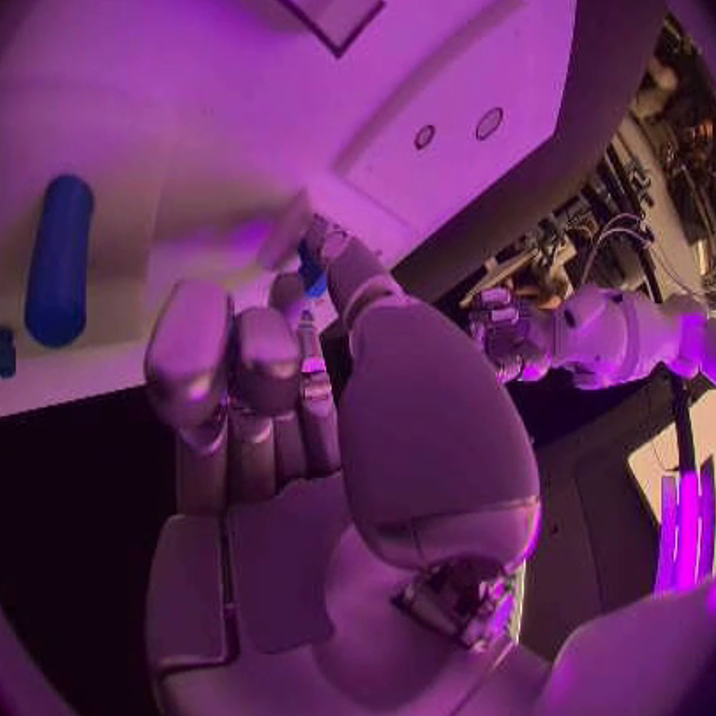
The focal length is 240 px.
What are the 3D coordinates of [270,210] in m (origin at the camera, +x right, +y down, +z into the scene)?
(-0.044, -0.059, 0.105)

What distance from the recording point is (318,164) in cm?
9.5

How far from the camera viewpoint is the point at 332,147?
0.09 m

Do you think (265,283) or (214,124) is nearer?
(214,124)

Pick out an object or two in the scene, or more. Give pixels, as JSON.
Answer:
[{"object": "tiny blue peg", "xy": [2, 350]}]

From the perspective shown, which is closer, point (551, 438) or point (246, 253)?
point (246, 253)

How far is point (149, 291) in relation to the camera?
0.10 metres

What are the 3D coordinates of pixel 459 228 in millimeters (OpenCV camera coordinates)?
(122, -122, 252)

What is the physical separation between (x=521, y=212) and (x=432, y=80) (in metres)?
0.36

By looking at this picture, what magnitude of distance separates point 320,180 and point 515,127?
147 millimetres

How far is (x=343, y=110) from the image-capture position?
76 mm

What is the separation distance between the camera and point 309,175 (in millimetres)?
98

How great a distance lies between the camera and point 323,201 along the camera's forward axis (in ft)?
0.38

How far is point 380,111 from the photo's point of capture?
0.270ft

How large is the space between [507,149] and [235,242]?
0.20m

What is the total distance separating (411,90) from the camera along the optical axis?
7.5 cm

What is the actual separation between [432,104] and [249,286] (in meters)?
0.14

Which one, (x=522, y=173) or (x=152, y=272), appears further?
(x=522, y=173)
